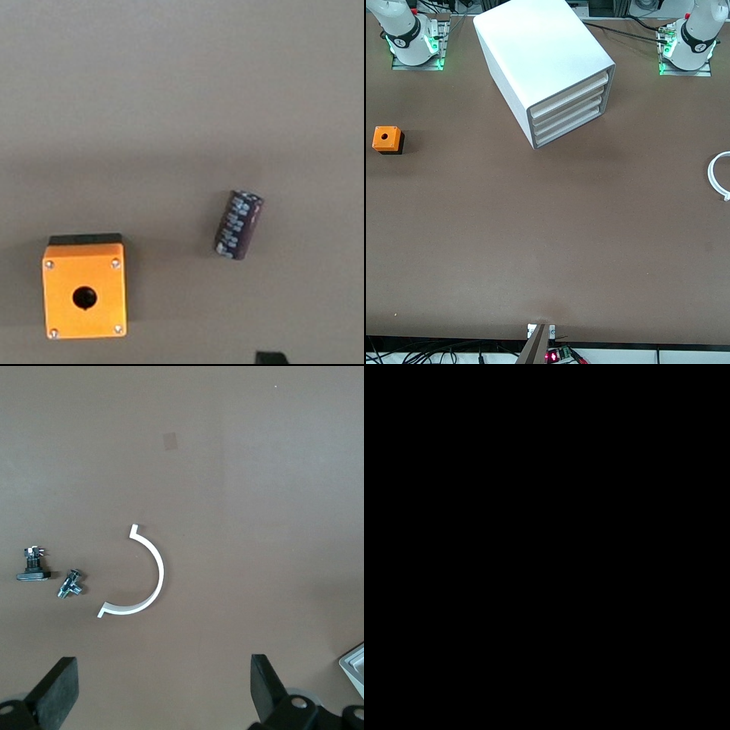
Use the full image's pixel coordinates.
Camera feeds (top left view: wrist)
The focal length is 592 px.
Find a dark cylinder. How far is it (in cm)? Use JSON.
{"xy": [239, 221], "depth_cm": 55.7}
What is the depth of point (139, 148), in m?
0.566
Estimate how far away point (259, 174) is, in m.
0.574
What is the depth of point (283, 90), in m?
0.559
